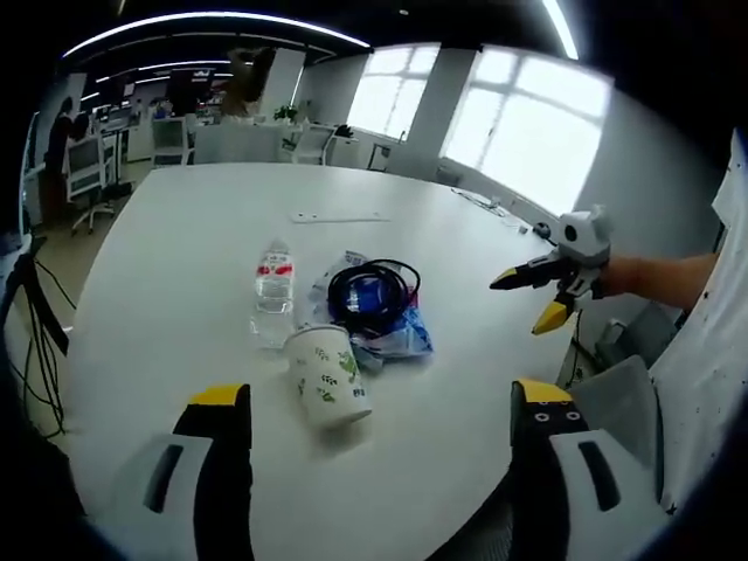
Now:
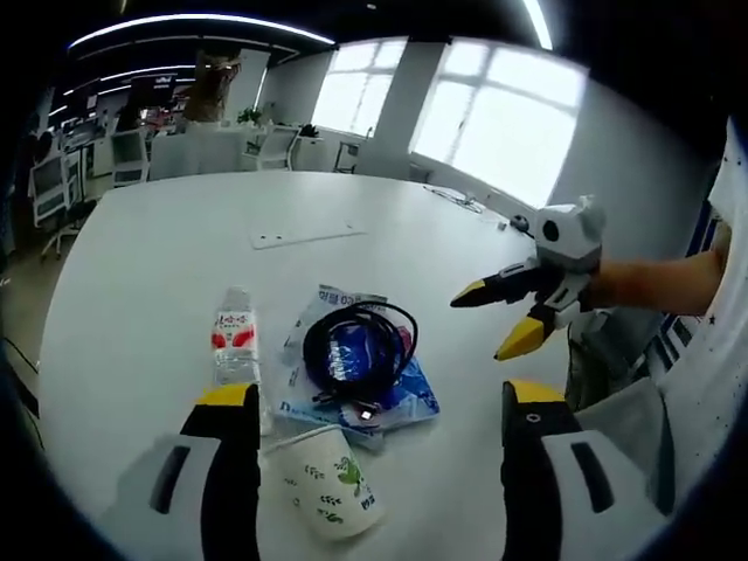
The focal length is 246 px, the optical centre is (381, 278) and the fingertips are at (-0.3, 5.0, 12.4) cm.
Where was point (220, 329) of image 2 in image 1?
[265, 263]
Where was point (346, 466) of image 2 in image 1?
[347, 358]
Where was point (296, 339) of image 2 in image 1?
[323, 284]
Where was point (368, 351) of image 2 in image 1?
[380, 295]
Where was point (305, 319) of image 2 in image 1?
[332, 271]
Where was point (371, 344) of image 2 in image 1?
[382, 291]
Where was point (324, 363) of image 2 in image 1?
[343, 300]
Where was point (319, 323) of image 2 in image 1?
[342, 272]
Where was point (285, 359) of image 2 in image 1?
[312, 296]
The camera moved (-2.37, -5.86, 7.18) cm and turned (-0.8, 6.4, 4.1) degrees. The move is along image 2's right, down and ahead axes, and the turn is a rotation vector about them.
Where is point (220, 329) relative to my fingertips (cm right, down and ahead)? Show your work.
In image 1: (265, 263)
Lens distortion: too large to triangulate
Depth ≈ 19.2 cm
Right of the camera ≈ -15.1 cm
Down from the camera ≈ 4.8 cm
From the fingertips = (right, down, depth) - fingertips = (-15.1, 4.8, 19.2) - (-0.3, 5.0, 12.4) = (-14.8, -0.2, 6.8) cm
Between the fingers? no
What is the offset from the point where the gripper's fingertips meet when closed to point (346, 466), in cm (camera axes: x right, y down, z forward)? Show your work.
In image 1: (347, 358)
Lens distortion: too large to triangulate
Depth ≈ 13.0 cm
Right of the camera ≈ -2.3 cm
Down from the camera ≈ 12.8 cm
From the fingertips = (right, down, depth) - fingertips = (-2.3, 12.8, 13.0) - (-0.3, 5.0, 12.4) = (-2.0, 7.8, 0.6) cm
Between the fingers? no
